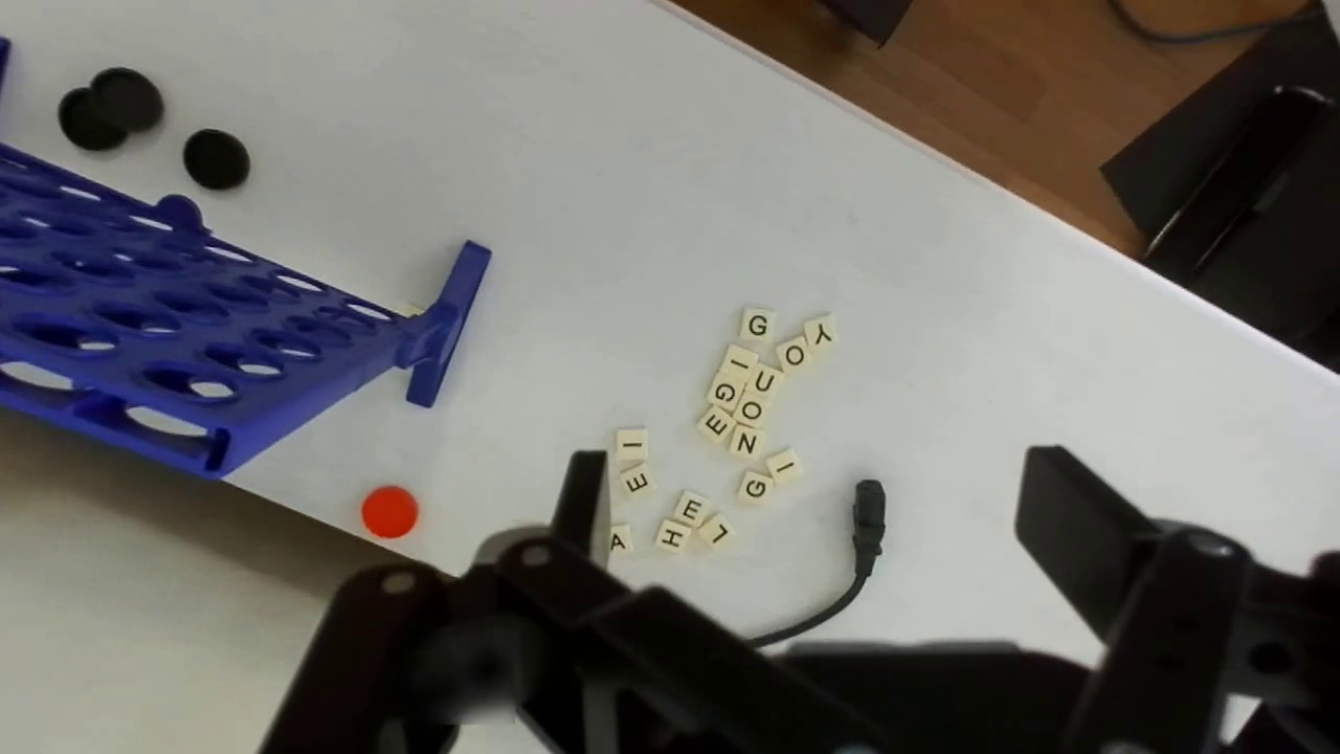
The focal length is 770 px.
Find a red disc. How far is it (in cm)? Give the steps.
Pixel: (389, 513)
Edge pixels: (361, 512), (419, 512)
Apparent size = 419 − 361 = 58 px
True size ≈ 3.5 cm
Depth = focal length × true size / apparent size = 770 × 3.5 / 58 = 46.5 cm
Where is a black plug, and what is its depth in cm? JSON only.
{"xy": [869, 522], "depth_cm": 46.8}
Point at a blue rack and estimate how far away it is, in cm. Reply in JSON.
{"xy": [304, 380], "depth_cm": 28.0}
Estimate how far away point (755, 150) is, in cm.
43.4
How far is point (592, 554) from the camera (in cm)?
12.6
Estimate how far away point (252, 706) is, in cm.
45.6
